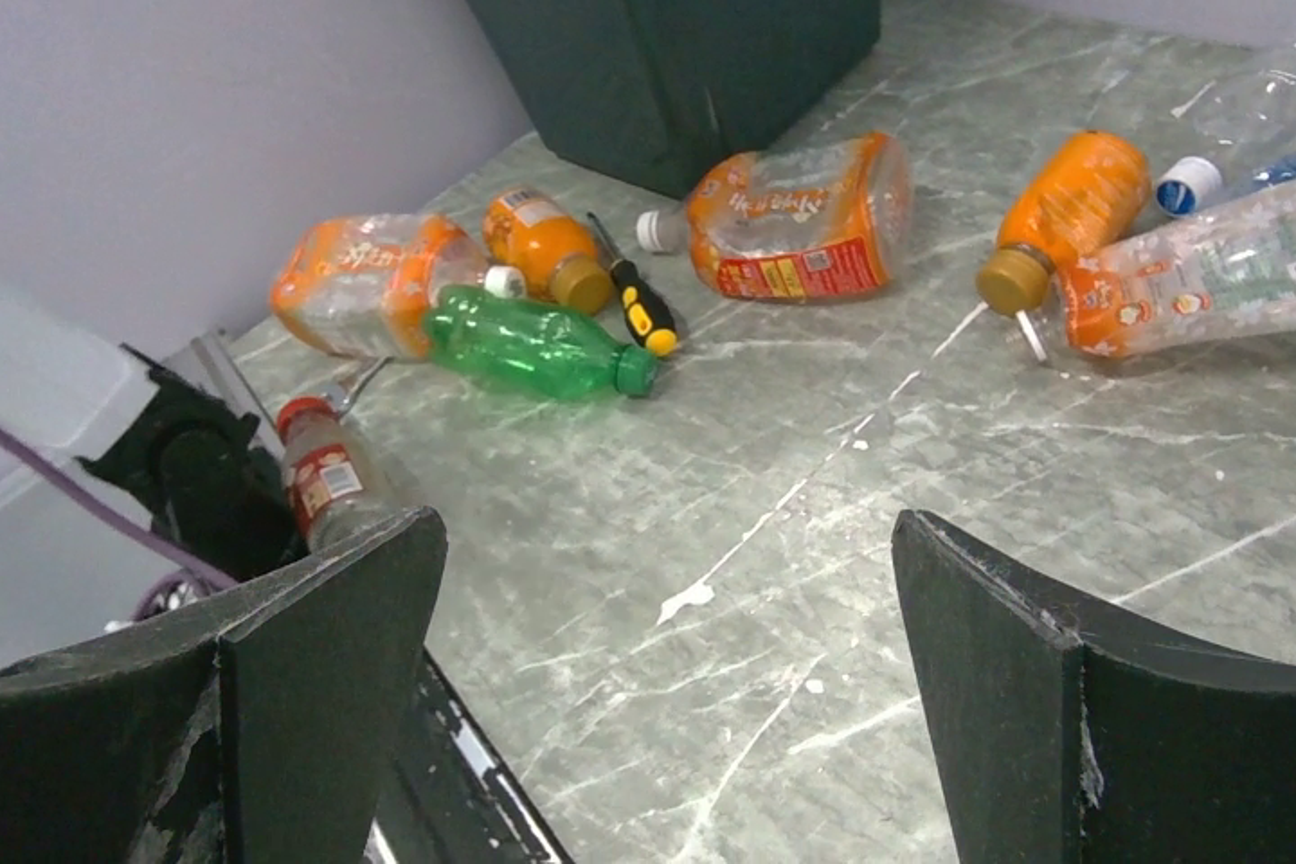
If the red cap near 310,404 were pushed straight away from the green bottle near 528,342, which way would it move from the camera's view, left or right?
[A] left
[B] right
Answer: A
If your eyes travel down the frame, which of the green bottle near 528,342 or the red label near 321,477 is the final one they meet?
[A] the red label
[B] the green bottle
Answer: A
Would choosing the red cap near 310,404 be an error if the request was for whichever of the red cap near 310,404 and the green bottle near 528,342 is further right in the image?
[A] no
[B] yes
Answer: B
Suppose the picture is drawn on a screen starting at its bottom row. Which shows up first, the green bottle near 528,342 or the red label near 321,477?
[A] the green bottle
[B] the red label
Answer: B
